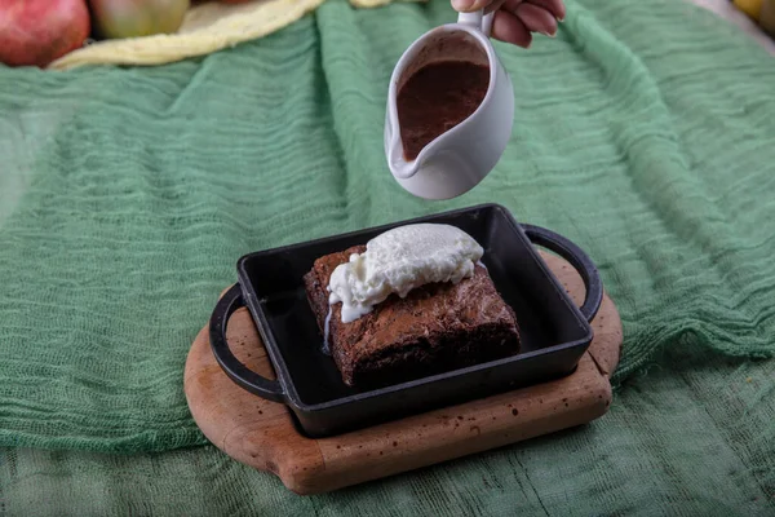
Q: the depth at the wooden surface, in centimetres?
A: 65.2 cm
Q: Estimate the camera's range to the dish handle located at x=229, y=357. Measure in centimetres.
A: 65.9 cm
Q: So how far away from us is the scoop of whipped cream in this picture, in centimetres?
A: 67.3 cm
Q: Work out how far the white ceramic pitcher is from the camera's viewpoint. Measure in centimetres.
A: 66.2 cm
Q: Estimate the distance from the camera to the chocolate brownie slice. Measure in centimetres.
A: 66.4 cm
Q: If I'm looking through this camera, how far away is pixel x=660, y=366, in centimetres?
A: 74.2 cm
